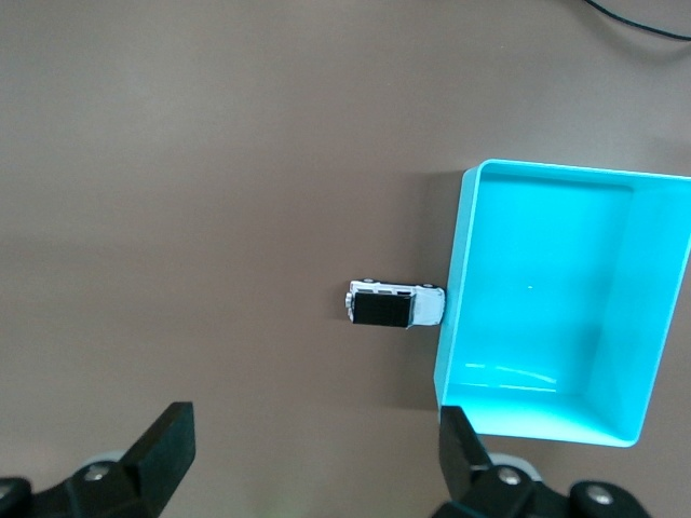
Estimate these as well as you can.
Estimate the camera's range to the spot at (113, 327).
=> Roughly 59.1 centimetres.
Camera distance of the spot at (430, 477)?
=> Looks like 62.8 centimetres.
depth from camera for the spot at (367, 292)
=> Maybe 52.6 centimetres.
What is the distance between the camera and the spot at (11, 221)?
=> Roughly 56.2 centimetres.
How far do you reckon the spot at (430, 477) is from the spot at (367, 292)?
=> roughly 32.2 centimetres
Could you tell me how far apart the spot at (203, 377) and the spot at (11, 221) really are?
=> approx 33.5 centimetres
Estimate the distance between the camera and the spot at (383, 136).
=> I'd estimate 52.9 centimetres.
